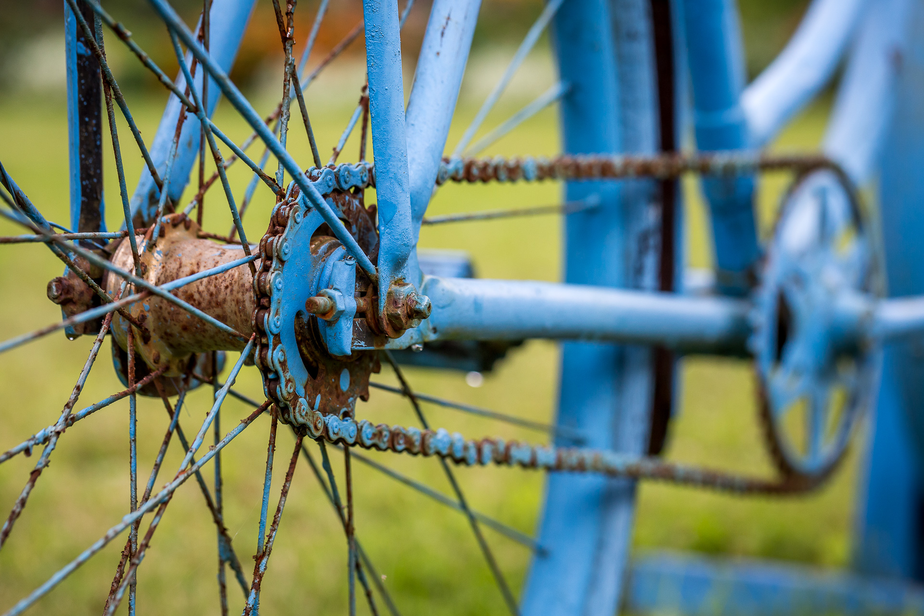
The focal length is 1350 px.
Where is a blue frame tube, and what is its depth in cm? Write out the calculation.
Pixel: (584, 315)
Opposite edges: (431, 301), (748, 326)
Span in the image = √((748 − 431)² + (326 − 301)²) = 318 px
Real span ≈ 13.0 cm
Depth = focal length × real span ÷ span in the image = 1350 × 13.0 ÷ 318 = 55.2 cm
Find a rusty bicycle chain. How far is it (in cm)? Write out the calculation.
Pixel: (517, 447)
Opposite edges: (258, 359), (849, 188)
Span in the image = √((849 − 258)² + (359 − 188)²) = 615 px
Real span ≈ 25.9 cm
Depth = focal length × real span ÷ span in the image = 1350 × 25.9 ÷ 615 = 56.9 cm
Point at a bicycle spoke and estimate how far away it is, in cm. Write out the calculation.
Pixel: (214, 148)
Opposite edges: (172, 32), (255, 274)
Span in the image = √((255 − 172)² + (274 − 32)²) = 256 px
Real span ≈ 8.5 cm
Depth = focal length × real span ÷ span in the image = 1350 × 8.5 ÷ 256 = 44.8 cm
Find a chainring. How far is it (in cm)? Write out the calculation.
Pixel: (810, 327)
Opposite edges: (805, 479), (821, 169)
Span in the image = √((821 − 805)² + (479 − 169)²) = 310 px
Real span ≈ 16.6 cm
Depth = focal length × real span ÷ span in the image = 1350 × 16.6 ÷ 310 = 72.3 cm
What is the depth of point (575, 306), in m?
0.549
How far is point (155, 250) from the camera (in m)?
0.466
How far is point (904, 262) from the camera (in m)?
0.834
